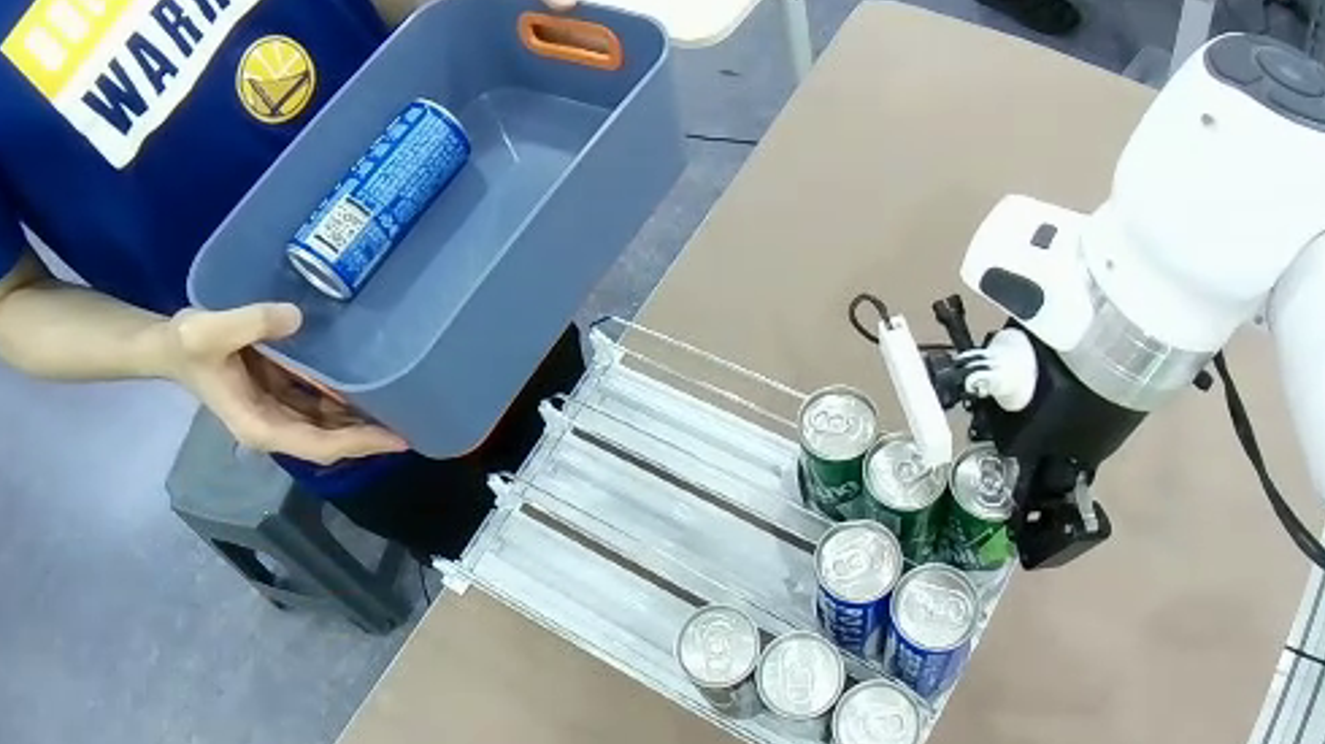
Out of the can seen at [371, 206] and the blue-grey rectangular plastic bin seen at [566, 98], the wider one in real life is the blue-grey rectangular plastic bin.
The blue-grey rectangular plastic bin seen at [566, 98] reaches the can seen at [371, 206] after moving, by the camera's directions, 0.12 m left, 0.09 m down and 0.05 m back.
